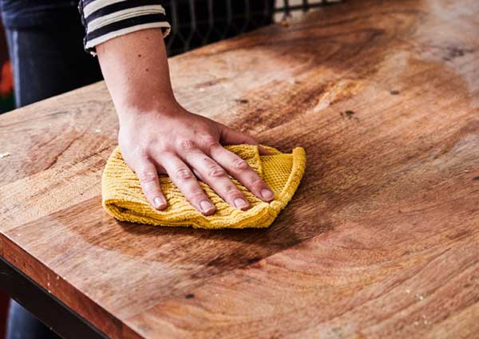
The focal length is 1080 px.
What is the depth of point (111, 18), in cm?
116.2
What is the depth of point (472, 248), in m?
0.987
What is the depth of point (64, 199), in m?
1.082
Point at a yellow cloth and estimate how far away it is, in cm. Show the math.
Location: (180, 207)
Edges: (103, 201), (298, 183)
Size in pixels = √((298 - 103)² + (201 - 183)²) = 196 px
Actual size ≈ 19.0 cm
Depth = focal length × actual size / size in pixels = 1080 × 19.0 / 196 = 104.7 cm
